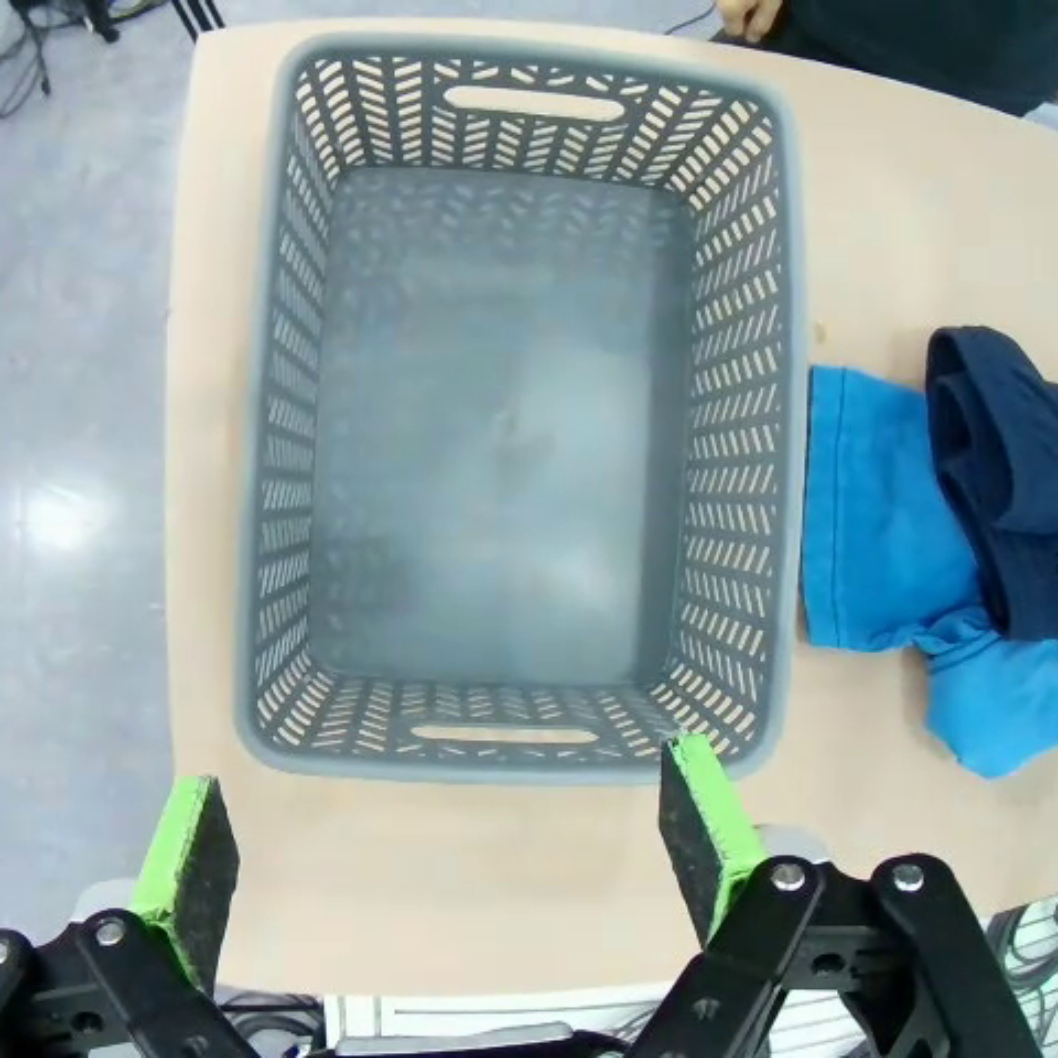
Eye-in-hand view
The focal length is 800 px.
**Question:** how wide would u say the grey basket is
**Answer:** 219 mm.

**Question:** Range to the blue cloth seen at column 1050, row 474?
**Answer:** 331 mm.

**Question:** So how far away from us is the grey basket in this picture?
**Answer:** 424 mm.

